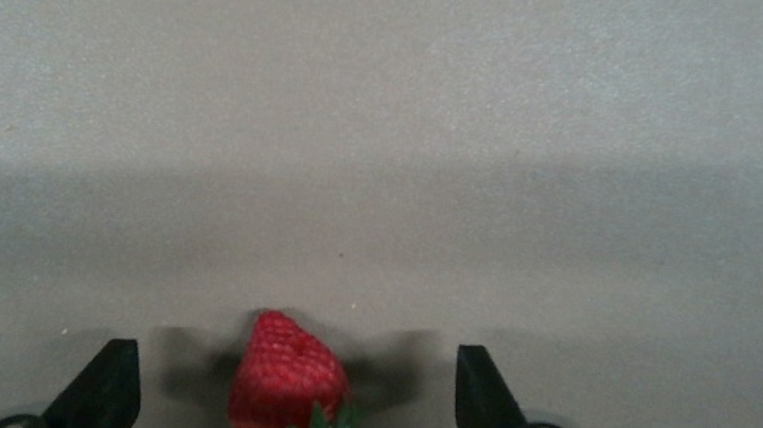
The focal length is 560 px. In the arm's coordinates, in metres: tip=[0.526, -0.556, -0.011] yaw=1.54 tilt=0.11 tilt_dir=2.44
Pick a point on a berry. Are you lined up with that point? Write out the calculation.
Berry: at (287, 385)
Going straight down, the gripper lands at: (298, 377)
Error right in the image ~ -0.002 m
Error up in the image ~ 0.009 m
Image right, in the arm's axes = (cos(yaw), sin(yaw)) = (cos(1.54), sin(1.54)) = (0.031, 1.000)
Image up, in the arm's axes = (-sin(yaw), cos(yaw)) = (-1.000, 0.031)
Move = error right * image right + error up * image up = -0.002 * (0.031, 1.000) + 0.009 * (-1.000, 0.031) = (-0.009, -0.002) m
Goal = tip + move = (0.526, -0.556) + (-0.009, -0.002) = (0.517, -0.558) m
Distance to move = sqrt((-0.009)**2 + (-0.002)**2) = 0.009 m
Lined up (within 0.02 m)? 0.009 < 0.02, so yes
